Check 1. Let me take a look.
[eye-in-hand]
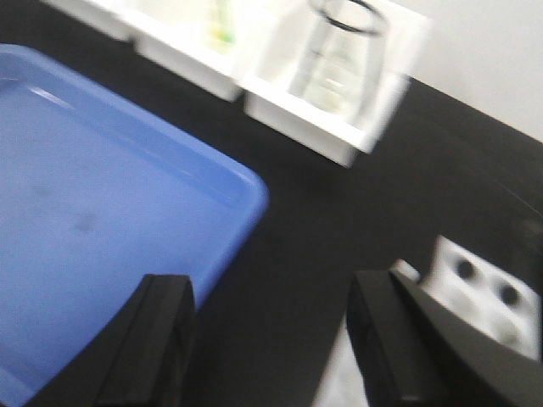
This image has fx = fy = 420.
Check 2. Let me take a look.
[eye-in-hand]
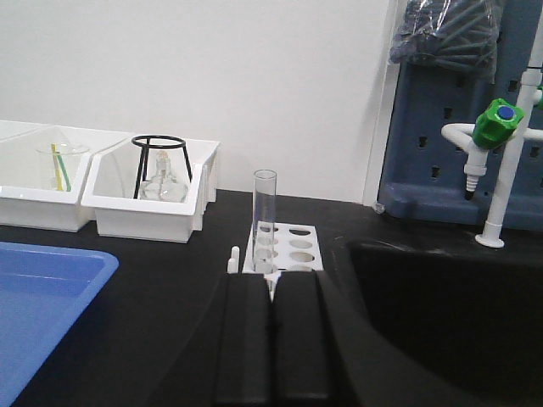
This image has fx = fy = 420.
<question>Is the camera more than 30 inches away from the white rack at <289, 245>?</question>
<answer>no</answer>
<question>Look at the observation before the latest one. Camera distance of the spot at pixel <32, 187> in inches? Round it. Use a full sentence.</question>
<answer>From where the picture was taken, the spot at pixel <32, 187> is about 15 inches away.</answer>
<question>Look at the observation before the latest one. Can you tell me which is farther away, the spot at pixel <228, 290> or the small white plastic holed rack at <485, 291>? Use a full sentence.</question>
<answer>Comparing the small white plastic holed rack at <485, 291> and the spot at pixel <228, 290>, the more distant object is the small white plastic holed rack at <485, 291>.</answer>
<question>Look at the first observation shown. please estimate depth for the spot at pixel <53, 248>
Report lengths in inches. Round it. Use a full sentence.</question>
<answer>The camera is separated from the spot at pixel <53, 248> by 14 inches.</answer>
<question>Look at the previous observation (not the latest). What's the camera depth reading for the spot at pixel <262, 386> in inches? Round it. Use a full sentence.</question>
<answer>Seen from the camera, the spot at pixel <262, 386> lies at a depth of 13 inches.</answer>
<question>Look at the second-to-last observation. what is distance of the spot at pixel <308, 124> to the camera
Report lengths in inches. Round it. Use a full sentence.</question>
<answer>The distance from the camera to the spot at pixel <308, 124> is 18 inches.</answer>
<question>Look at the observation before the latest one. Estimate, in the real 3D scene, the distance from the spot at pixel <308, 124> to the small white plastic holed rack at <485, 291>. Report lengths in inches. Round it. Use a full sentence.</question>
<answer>The distance from the spot at pixel <308, 124> to the small white plastic holed rack at <485, 291> is 10 inches.</answer>
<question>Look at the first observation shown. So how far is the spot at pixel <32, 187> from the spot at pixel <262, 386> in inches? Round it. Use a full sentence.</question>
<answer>The actual distance between the spot at pixel <32, 187> and the spot at pixel <262, 386> is close to 11 inches.</answer>
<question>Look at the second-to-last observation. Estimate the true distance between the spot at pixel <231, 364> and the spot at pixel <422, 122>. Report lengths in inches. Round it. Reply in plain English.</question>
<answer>Straight-line distance, the spot at pixel <231, 364> to the spot at pixel <422, 122>: 18 inches.</answer>
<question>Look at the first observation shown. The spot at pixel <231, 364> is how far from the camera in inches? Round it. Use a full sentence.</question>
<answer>Along the camera's viewing axis, the spot at pixel <231, 364> is 13 inches out.</answer>
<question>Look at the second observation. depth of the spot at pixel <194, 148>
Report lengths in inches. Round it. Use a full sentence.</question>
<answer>Looking through the camera, the spot at pixel <194, 148> is about 30 inches away.</answer>
